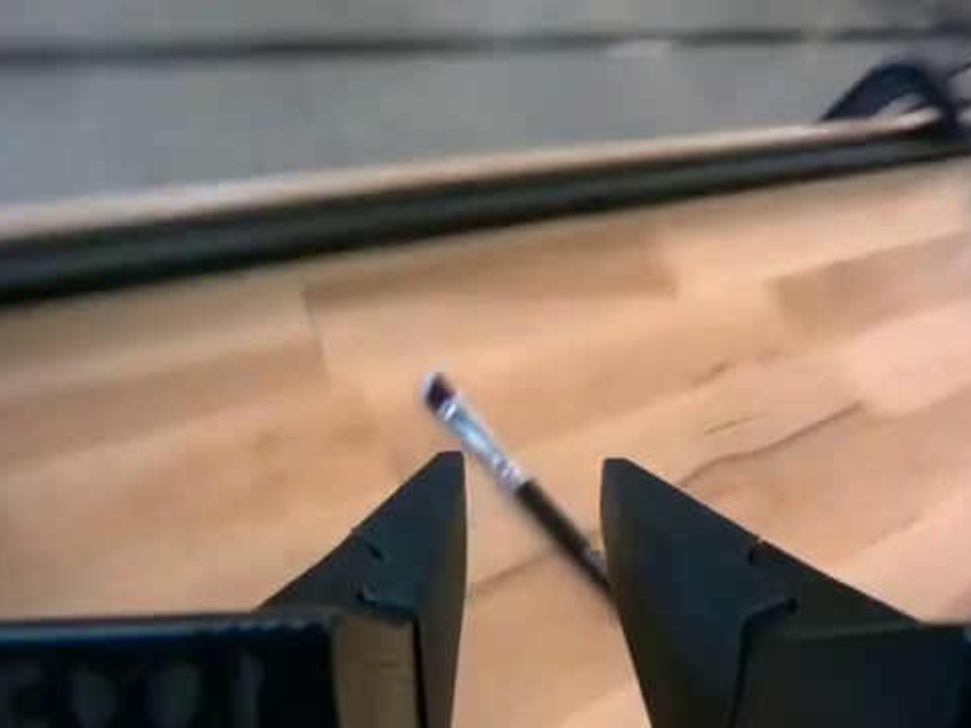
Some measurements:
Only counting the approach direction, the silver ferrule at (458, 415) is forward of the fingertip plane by 12.5cm.
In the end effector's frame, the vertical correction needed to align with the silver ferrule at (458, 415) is 4.3cm down.
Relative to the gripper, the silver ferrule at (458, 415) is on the left.
